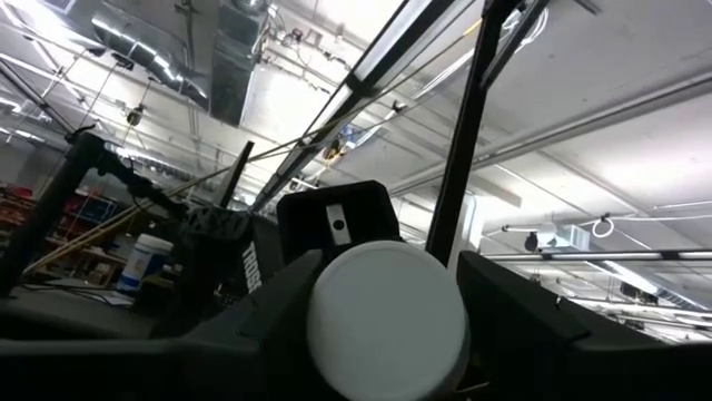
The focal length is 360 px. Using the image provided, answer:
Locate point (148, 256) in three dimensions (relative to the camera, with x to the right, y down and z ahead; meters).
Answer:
(-0.680, 0.170, 1.155)

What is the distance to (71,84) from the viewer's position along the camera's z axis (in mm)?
3988

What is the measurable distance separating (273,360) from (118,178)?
1010mm

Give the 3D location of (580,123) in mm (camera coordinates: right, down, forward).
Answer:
(1555, -570, 2513)

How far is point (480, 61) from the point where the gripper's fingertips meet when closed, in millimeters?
679

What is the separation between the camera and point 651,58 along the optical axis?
6.661ft

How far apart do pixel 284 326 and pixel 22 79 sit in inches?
214.62

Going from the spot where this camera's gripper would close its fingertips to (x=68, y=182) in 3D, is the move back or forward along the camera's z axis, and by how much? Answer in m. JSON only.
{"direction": "forward", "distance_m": 0.678}

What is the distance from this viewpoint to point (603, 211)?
341.1 centimetres

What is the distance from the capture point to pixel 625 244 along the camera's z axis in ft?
11.89

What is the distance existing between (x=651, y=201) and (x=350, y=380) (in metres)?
3.96

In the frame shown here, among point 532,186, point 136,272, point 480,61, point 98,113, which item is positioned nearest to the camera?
point 480,61

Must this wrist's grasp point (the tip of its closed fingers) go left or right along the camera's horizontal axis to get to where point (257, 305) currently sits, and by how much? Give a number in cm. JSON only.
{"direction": "left", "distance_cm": 3.0}

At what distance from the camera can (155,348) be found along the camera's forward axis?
35mm

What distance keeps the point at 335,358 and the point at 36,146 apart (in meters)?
5.52

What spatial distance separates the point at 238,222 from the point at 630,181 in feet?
11.50

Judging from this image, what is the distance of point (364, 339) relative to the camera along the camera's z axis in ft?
0.27

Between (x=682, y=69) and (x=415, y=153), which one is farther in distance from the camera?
(x=415, y=153)

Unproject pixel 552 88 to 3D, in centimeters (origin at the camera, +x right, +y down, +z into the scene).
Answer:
(131.9, -78.8, 244.0)

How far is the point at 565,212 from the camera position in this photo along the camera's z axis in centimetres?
367.2

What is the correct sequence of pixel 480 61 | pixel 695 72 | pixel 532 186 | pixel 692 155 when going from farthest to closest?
pixel 532 186
pixel 692 155
pixel 695 72
pixel 480 61

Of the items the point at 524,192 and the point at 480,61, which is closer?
the point at 480,61

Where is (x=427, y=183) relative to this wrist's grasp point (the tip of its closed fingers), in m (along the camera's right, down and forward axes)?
(0.715, -0.240, 3.706)

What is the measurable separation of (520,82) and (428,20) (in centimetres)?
117.5

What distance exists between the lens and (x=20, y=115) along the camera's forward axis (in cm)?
404.9

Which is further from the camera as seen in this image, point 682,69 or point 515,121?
point 515,121

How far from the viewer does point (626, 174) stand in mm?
2914
